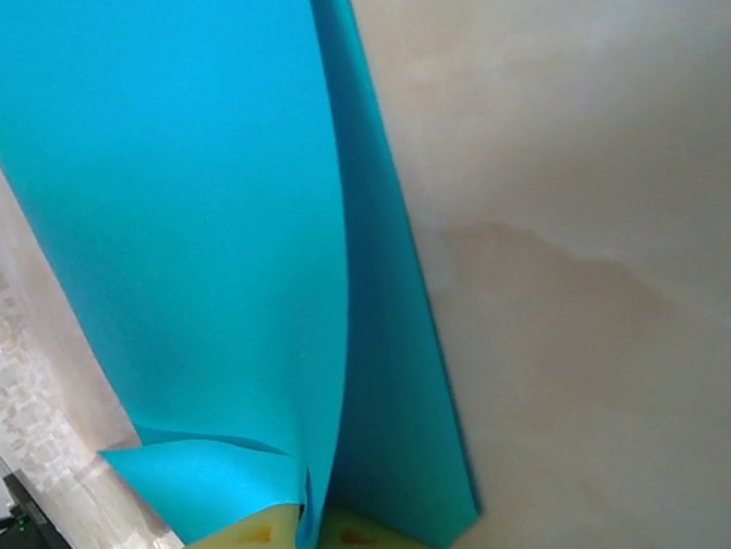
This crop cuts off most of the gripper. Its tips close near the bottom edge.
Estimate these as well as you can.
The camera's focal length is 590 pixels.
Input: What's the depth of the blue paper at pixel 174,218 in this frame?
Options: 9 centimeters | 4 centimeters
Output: 9 centimeters
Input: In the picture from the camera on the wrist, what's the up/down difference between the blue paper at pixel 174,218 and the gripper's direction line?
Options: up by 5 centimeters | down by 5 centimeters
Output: up by 5 centimeters
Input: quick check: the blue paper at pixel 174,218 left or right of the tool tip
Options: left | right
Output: left
